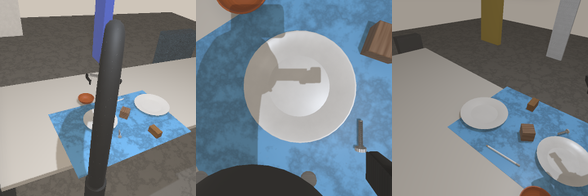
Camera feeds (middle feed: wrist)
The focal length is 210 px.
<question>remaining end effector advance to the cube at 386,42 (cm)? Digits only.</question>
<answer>21.1</answer>
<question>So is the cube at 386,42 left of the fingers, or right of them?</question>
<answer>right</answer>
